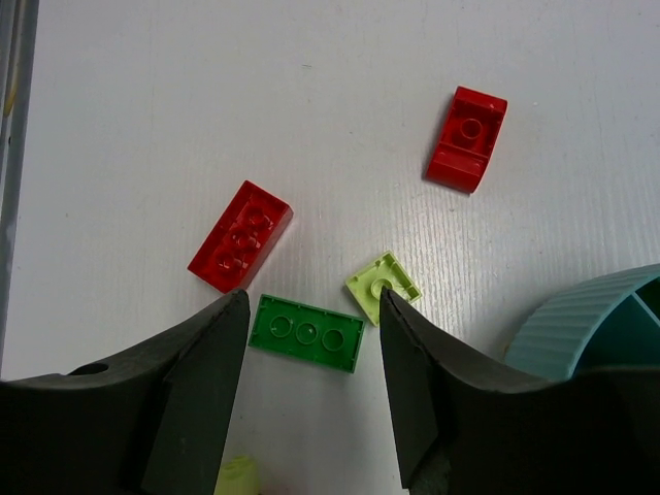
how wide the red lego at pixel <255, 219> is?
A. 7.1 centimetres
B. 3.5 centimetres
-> B
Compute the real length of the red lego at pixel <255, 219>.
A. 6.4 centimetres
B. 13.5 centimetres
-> A
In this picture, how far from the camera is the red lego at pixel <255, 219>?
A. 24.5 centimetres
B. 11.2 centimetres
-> A
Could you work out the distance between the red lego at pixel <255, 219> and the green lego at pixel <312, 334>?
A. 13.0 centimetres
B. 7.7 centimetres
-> B
